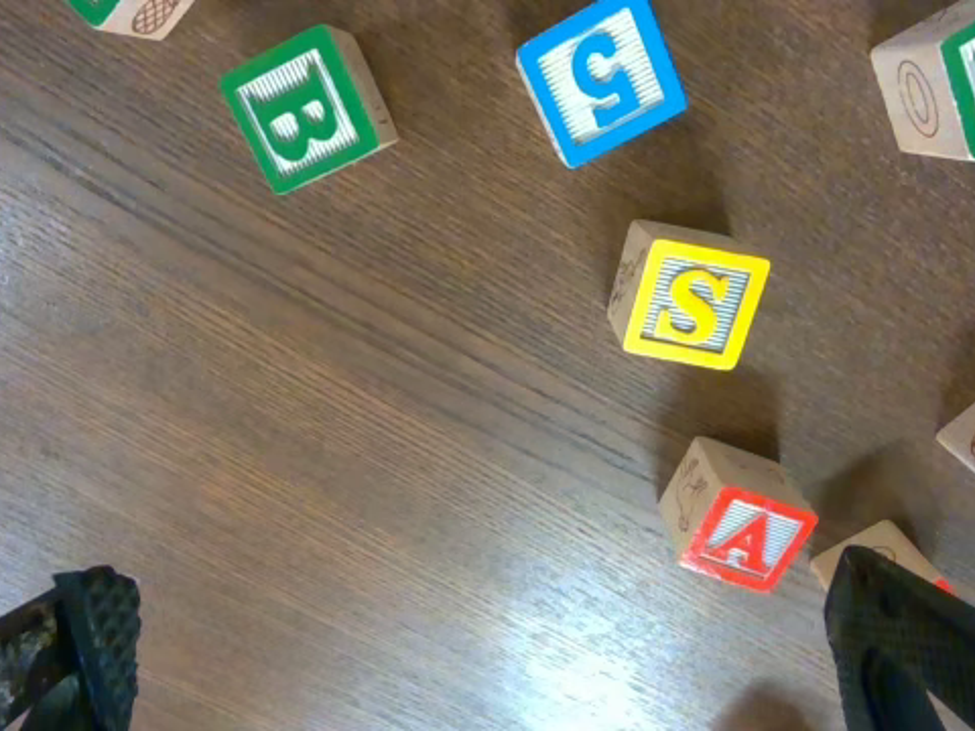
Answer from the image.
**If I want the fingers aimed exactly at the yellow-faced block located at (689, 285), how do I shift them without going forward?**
2.2 inches right, 0.7 inches up

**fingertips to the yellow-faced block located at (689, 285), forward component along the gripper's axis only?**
3.4 inches

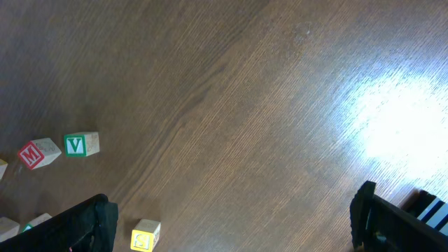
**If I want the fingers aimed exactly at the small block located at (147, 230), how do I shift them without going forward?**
4.1 inches left, 7.6 inches down

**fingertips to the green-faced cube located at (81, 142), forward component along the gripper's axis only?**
7.6 inches

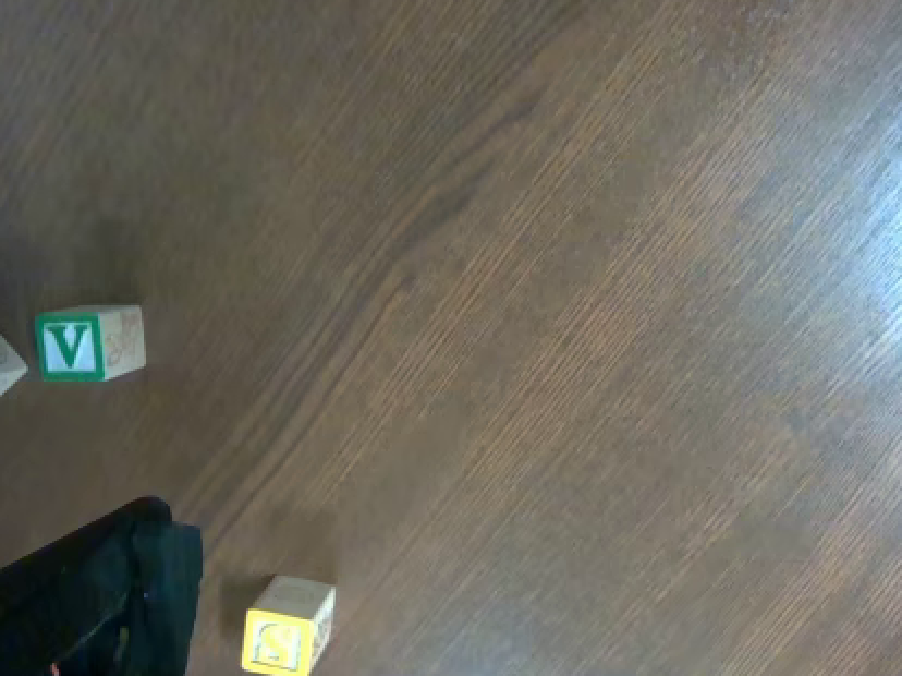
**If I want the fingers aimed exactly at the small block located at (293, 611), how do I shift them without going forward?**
4.1 inches left, 7.6 inches down

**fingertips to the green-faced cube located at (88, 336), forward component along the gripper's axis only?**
7.6 inches

